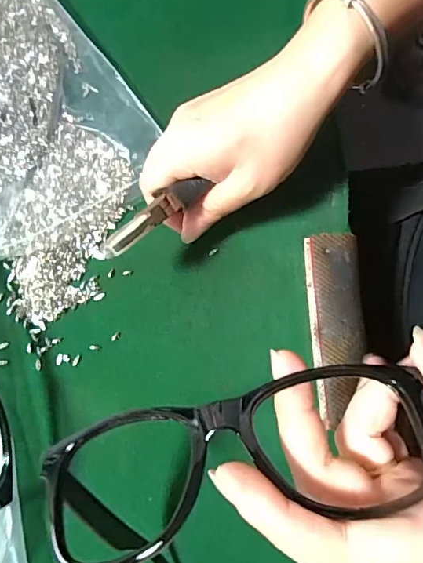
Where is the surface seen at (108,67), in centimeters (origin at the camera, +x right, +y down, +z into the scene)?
(-7.1, -14.8, 30.4)

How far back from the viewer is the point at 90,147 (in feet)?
0.973

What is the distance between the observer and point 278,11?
1.078 feet

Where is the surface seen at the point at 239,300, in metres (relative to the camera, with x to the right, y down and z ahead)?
(0.018, 0.012, 0.292)

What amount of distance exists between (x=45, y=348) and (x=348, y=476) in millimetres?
193

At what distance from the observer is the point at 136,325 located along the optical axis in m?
0.285

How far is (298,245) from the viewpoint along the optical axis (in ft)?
0.974

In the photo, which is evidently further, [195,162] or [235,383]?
[235,383]

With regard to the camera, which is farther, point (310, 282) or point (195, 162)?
point (310, 282)

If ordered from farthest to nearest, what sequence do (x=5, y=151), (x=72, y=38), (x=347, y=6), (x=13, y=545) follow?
(x=72, y=38)
(x=5, y=151)
(x=13, y=545)
(x=347, y=6)

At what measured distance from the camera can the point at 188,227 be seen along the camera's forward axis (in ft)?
0.870

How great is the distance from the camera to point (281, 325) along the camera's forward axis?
0.290 meters

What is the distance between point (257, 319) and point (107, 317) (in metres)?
0.093

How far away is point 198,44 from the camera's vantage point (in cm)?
32.5

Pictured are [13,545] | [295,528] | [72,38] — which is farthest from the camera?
[72,38]

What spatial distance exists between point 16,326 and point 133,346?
0.240 feet

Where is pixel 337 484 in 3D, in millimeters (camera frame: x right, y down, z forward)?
(41, 66, 153)

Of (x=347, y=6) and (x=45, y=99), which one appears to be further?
(x=45, y=99)

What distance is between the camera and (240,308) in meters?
0.291

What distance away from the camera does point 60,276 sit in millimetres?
284

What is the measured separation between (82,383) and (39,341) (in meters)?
0.037

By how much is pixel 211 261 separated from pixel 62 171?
0.368ft

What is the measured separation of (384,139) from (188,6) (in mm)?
269
